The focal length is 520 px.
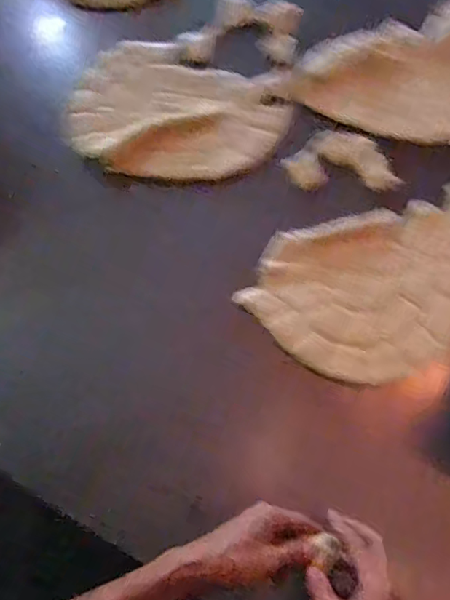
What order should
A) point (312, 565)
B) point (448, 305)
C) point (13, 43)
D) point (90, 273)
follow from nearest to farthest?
1. point (312, 565)
2. point (448, 305)
3. point (90, 273)
4. point (13, 43)

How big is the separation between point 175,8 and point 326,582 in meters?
1.10

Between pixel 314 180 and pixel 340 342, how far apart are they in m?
0.25

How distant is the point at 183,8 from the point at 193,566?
1100 millimetres

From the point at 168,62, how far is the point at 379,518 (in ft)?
2.41

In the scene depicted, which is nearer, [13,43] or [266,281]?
[266,281]

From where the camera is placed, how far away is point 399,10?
1.11m

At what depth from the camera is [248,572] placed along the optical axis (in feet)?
1.41

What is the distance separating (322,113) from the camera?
78.1cm

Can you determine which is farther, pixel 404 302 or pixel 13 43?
pixel 13 43

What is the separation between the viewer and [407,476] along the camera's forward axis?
61.7 cm

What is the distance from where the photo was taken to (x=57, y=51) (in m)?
0.98

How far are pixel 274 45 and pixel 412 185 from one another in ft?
1.03

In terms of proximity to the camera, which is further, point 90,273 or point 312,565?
point 90,273

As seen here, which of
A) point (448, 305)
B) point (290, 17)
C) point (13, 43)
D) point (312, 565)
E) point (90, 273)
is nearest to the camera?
point (312, 565)

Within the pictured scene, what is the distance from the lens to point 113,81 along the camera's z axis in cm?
83.8

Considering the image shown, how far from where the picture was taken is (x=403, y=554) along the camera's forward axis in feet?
1.95

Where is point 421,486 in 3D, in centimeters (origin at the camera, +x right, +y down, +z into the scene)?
(24.0, 22.9, 61.0)

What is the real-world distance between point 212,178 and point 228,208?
51 millimetres

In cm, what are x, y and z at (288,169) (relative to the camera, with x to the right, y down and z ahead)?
(9.2, -18.3, 76.5)

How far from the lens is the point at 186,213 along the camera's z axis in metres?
0.75

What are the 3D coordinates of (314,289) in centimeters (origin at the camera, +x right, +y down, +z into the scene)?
(11.7, -1.1, 68.4)

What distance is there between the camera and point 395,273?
27.11 inches
